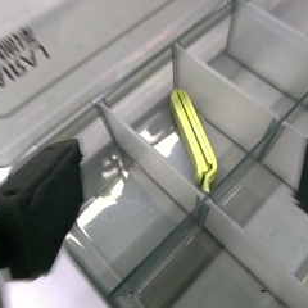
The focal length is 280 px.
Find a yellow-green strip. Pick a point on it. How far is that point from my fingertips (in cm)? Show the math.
Where the fingertips would meet: at (197, 158), depth ≈ 11.2 cm
Yellow-green strip: at (193, 136), depth ≈ 14.8 cm
Ahead = object depth - fingertip depth = 14.8 - 11.2 = 3.6 cm
Right of the fingertips ≈ 0.1 cm
Down from the fingertips ≈ -1.1 cm
Total distance = √(ahead² + right² + down²) = √(3.6² + 0.1² + (-1.1)²) = 3.8 cm
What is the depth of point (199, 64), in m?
0.13
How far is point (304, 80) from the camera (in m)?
0.16
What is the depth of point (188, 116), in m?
0.15
